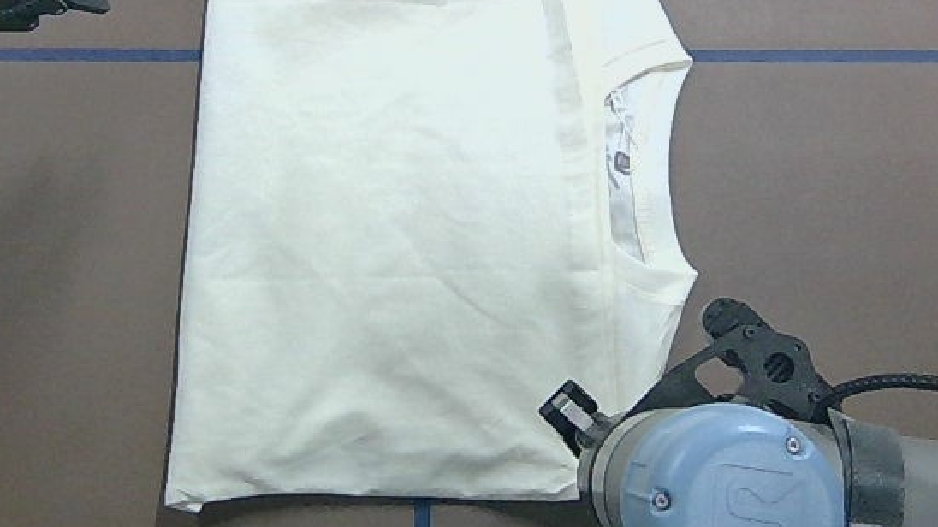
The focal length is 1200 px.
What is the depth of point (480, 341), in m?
0.814
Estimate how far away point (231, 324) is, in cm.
80.0
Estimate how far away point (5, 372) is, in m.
0.814
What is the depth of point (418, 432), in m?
0.786
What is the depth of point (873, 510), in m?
0.458
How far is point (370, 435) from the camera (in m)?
0.786
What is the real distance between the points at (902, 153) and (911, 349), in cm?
14.7
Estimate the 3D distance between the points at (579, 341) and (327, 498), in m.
0.198
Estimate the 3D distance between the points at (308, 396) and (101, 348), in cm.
15.2
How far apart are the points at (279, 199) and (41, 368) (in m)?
0.198
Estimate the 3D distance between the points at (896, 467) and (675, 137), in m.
0.436
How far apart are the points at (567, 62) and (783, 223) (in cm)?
19.4
